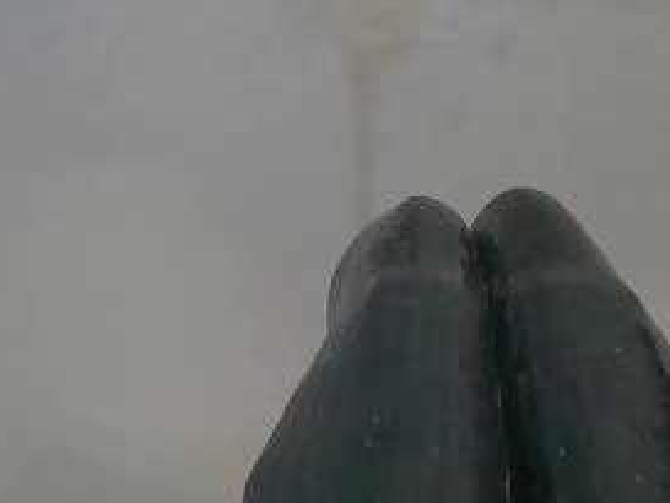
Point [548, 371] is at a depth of 6.7cm.
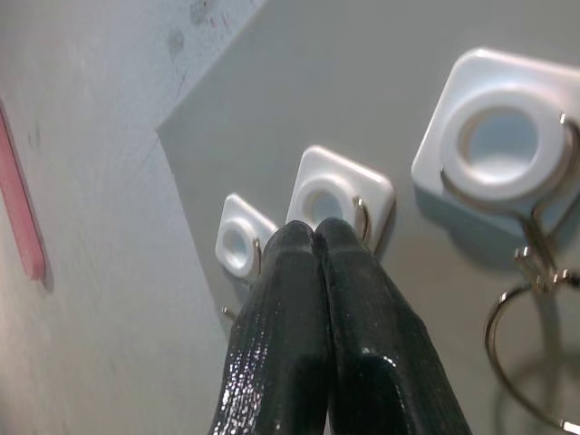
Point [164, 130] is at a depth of 22.9cm.
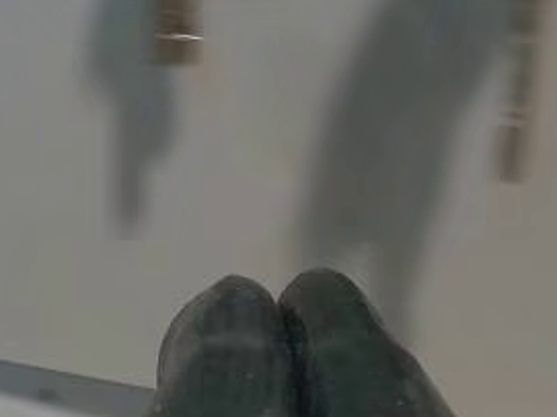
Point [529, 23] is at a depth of 14.4cm.
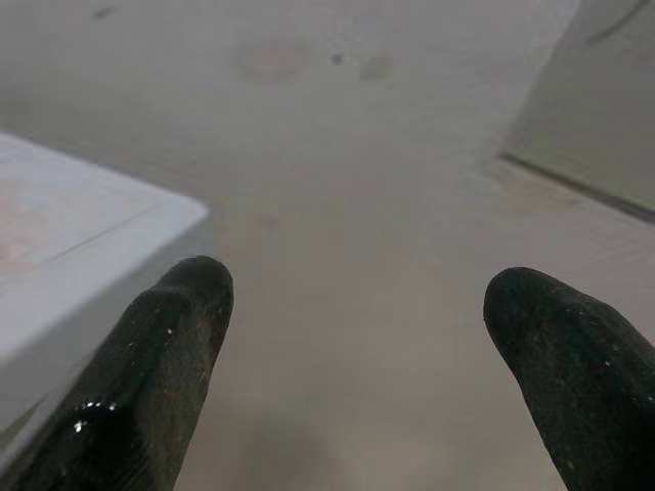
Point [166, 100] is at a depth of 40.5cm.
